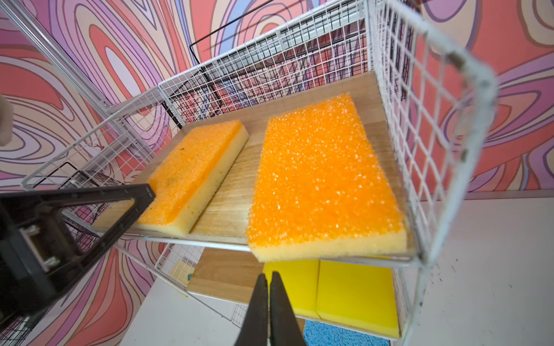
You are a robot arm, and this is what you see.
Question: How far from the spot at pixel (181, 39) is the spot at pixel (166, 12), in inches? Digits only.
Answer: 2.0

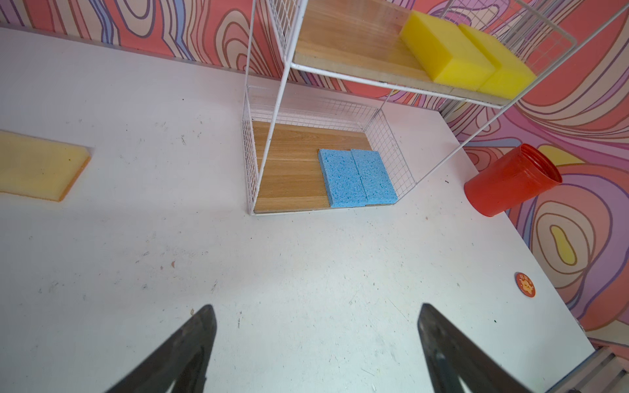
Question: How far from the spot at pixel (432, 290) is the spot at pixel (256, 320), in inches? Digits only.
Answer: 12.6

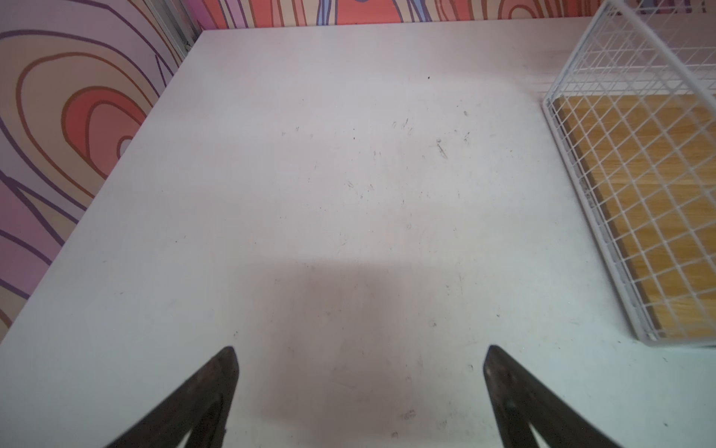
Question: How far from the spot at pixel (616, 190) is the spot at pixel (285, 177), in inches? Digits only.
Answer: 9.9

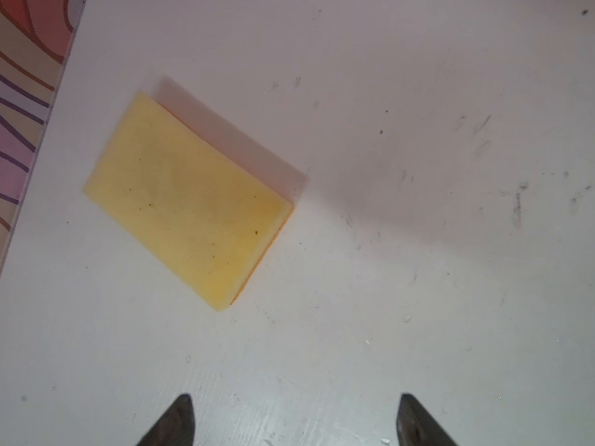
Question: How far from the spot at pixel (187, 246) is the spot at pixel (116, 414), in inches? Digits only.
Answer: 4.9

